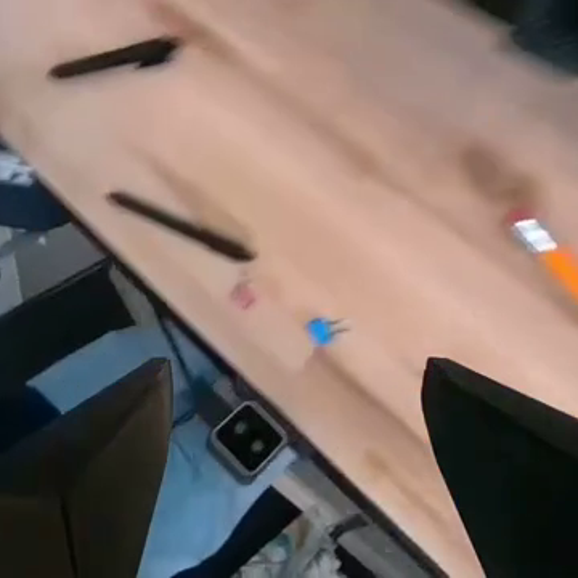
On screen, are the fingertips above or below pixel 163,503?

above

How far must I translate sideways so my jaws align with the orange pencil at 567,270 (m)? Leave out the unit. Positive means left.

-0.111

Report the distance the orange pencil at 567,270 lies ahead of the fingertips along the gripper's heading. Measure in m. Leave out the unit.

0.095

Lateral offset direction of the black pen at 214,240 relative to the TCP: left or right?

left

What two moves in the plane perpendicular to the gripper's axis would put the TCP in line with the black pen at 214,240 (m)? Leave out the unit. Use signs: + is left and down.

[0.036, 0.034]

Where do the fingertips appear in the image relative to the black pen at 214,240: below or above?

below

